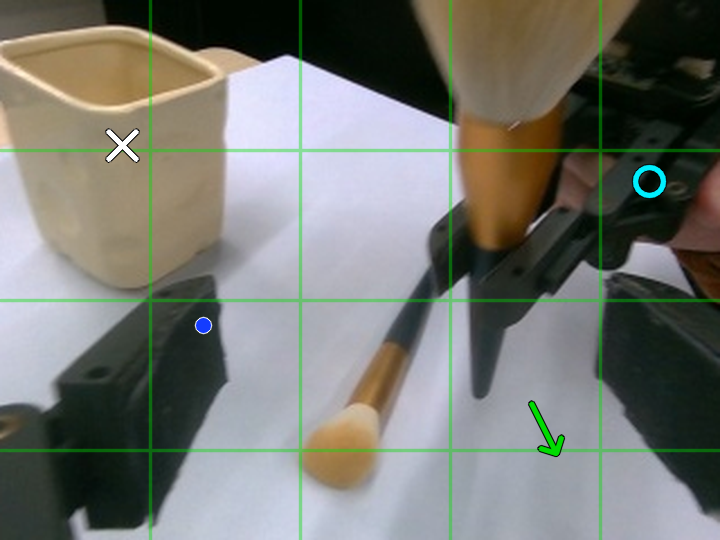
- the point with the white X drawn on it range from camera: 20.7cm
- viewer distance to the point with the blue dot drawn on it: 8.9cm
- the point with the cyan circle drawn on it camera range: 15.6cm
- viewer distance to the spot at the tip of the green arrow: 24.7cm
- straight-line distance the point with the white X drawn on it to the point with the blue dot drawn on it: 15.3cm
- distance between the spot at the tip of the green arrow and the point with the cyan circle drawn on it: 15.2cm
